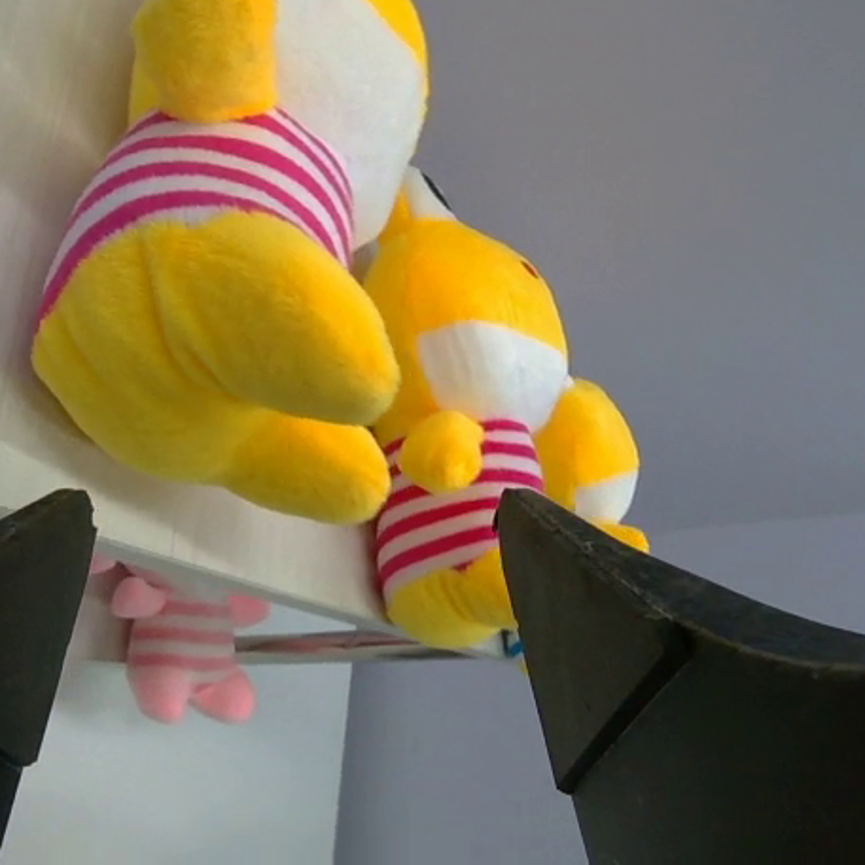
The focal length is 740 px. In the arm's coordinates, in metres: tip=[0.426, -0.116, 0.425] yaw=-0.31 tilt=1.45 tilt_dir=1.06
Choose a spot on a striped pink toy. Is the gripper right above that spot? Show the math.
Striped pink toy: at (180, 665)
Going straight down, the gripper lands at: (79, 546)
Error right in the picture ≈ 0.297 m
Error up in the picture ≈ 0.020 m (as if seen from straight overhead; perspective puts the point's pixel below the landing spot)
Picture right, in the arm's axes = (cos(yaw), sin(yaw)) = (cos(-0.31), sin(-0.31)) = (0.952, -0.305)
Picture up, in the arm's axes = (-sin(yaw), cos(yaw)) = (0.305, 0.952)
Move = error right · picture right + error up · picture up = 0.297 · (0.952, -0.305) + 0.020 · (0.305, 0.952) = (0.289, -0.072) m
Goal = tip + move = (0.426, -0.116) + (0.289, -0.072) = (0.715, -0.188) m
Length of the move = √(0.289² + (-0.072)²) = 0.298 m
Lined up (within 0.02 m)? 0.298 ≥ 0.02, so no
